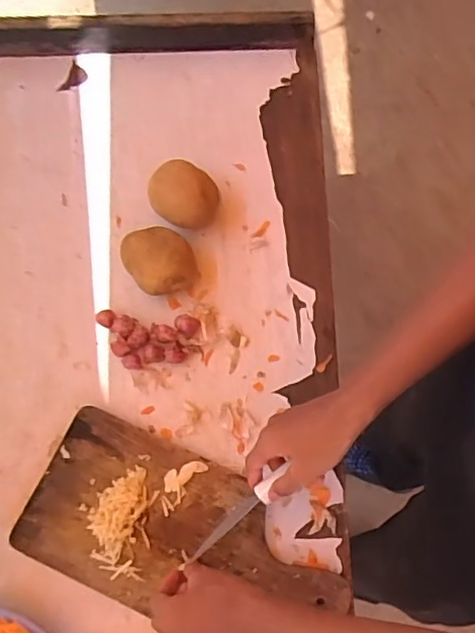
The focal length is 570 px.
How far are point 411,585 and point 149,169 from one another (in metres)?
0.570

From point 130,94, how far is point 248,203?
203 mm

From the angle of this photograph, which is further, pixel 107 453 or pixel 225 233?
pixel 225 233

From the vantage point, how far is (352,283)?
4.538ft

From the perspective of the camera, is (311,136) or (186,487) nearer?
(186,487)

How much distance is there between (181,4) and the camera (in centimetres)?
183.9

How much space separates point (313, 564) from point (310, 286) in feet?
1.023

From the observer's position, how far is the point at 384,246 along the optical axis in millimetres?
1493

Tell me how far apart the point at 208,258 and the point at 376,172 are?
1067mm

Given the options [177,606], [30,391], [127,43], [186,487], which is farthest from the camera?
[127,43]

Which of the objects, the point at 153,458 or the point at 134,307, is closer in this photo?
the point at 153,458

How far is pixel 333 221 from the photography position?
1.475 metres

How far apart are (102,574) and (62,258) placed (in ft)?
1.171

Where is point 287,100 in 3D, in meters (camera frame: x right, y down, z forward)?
(0.066, -0.261, 0.733)

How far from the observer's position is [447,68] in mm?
1723

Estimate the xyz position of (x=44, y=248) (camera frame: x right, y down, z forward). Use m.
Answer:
(-0.218, -0.074, 0.706)

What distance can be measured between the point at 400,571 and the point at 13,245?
0.580 meters

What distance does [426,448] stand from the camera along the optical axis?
0.548m

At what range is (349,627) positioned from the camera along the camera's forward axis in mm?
360

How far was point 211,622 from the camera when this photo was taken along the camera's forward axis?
44.8 centimetres

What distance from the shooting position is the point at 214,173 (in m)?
0.717

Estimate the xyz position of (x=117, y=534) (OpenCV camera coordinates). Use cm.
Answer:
(-12.3, 22.7, 58.4)

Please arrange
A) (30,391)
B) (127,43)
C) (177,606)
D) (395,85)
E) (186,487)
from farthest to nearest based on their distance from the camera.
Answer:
(395,85), (127,43), (30,391), (186,487), (177,606)
